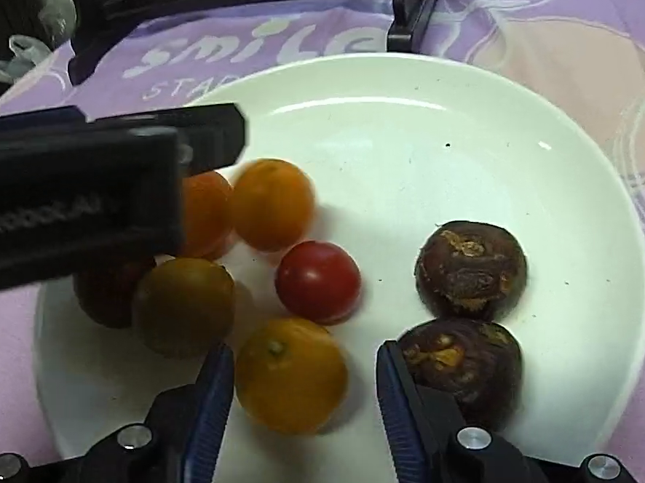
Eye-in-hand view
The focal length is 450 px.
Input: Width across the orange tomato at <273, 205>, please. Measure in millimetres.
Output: 32 millimetres.
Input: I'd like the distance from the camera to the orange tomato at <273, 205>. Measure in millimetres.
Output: 168 millimetres.
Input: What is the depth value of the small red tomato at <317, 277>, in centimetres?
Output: 15.7 centimetres.
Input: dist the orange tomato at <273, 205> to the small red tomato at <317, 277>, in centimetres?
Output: 3.3 centimetres.
